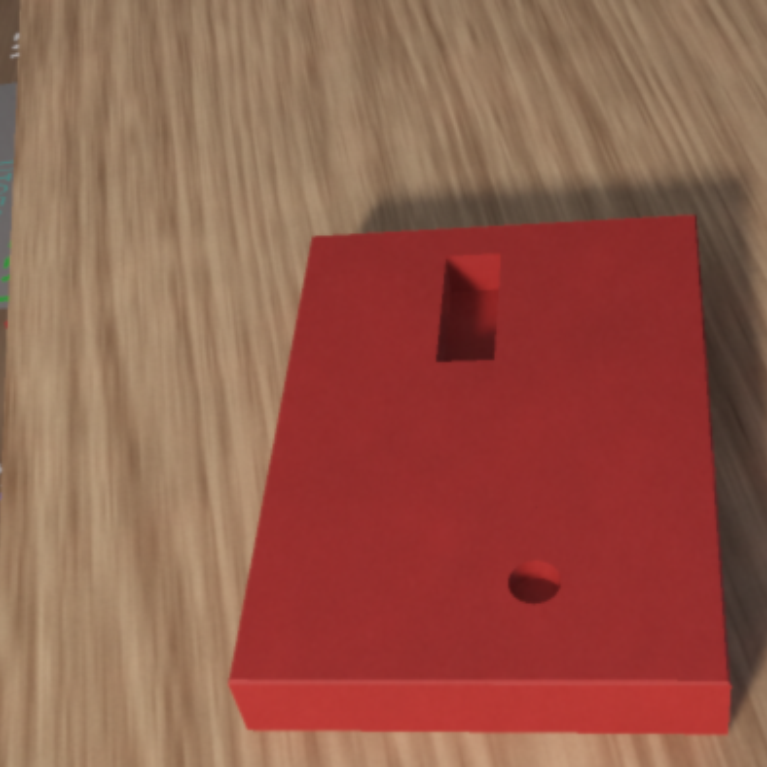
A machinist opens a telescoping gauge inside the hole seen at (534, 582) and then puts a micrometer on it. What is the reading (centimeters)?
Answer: 1 cm.
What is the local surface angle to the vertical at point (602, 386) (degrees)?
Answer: 90 deg.
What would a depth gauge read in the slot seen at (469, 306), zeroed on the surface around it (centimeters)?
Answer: 1 cm.
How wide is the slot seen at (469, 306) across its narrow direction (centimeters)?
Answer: 1 cm.
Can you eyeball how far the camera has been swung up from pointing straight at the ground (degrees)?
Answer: 45 deg.
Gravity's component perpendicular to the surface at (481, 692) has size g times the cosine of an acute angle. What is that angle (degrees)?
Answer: 88 deg.
